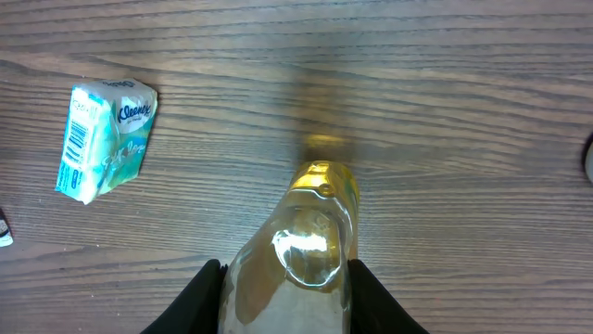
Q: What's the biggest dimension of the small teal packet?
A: approx. 3.0 in
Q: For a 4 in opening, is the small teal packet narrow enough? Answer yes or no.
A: yes
